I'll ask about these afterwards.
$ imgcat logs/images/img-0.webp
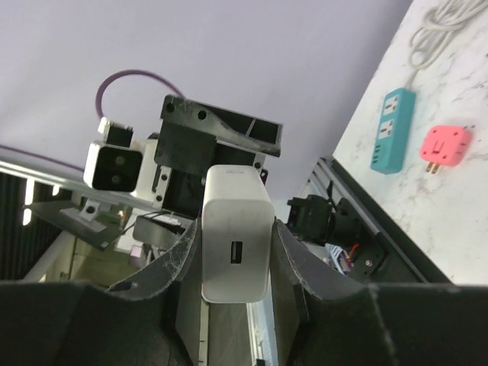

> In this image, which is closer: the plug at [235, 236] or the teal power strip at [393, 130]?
The plug, it seems.
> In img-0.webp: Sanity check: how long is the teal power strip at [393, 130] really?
It measures roughly 16.4 centimeters.
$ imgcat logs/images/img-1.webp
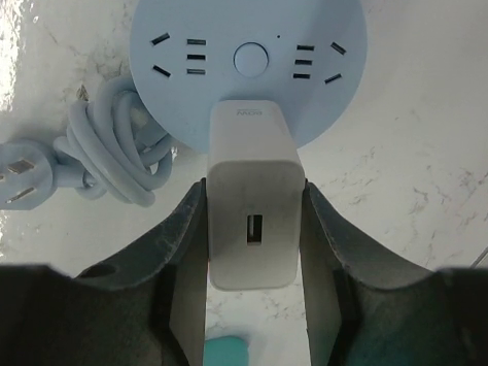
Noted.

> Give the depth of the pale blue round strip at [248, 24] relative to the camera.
16.3 centimeters or so.
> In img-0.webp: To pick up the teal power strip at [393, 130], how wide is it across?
It measures about 5.7 centimeters.
